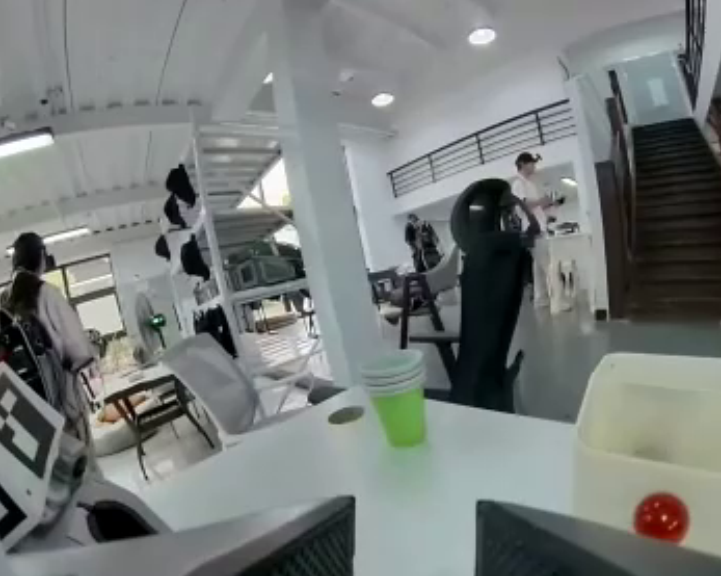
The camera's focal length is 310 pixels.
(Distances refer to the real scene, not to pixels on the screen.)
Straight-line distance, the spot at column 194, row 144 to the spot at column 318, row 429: 1.59 m.
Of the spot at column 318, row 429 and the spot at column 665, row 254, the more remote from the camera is the spot at column 665, row 254.
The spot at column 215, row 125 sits 1.55 m from the camera.
